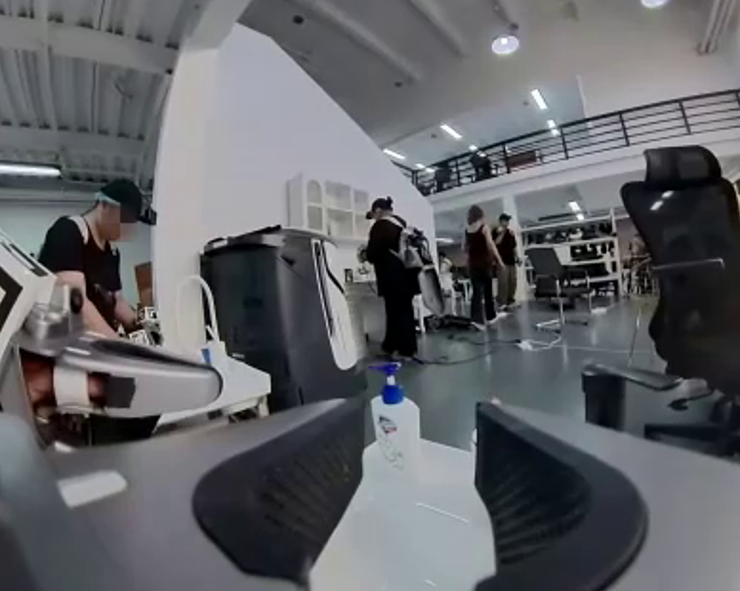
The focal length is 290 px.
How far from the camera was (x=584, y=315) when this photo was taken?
3.18 meters

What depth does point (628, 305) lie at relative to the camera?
3.20 metres

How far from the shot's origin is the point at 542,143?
16.358ft

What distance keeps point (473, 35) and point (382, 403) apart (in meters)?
7.20

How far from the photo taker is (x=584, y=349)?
1985 millimetres

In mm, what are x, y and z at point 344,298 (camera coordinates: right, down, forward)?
(-154, 18, 1721)

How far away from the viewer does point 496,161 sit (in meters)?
5.78

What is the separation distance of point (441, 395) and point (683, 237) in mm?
1522

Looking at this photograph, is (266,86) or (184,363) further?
(266,86)

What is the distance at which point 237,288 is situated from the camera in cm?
140.7

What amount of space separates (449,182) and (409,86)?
263.7 cm

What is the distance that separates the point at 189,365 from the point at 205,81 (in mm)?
2020

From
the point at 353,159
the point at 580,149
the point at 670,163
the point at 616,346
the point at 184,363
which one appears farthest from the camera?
the point at 580,149

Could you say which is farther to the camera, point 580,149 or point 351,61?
point 351,61

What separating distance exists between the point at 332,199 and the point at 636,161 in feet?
16.97

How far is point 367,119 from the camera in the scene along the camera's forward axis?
6.85 metres

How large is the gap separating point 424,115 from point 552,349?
637.8cm

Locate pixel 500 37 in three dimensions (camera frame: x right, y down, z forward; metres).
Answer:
(2.123, -4.498, 3.503)

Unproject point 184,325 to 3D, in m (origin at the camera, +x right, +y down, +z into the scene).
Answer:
(-0.986, 0.169, 1.440)

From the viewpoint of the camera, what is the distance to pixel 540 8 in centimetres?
333.6

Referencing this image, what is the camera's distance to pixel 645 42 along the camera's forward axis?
8.569ft

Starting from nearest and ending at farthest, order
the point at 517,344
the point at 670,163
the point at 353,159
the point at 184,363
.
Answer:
1. the point at 184,363
2. the point at 670,163
3. the point at 517,344
4. the point at 353,159

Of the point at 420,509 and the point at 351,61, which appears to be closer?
the point at 420,509
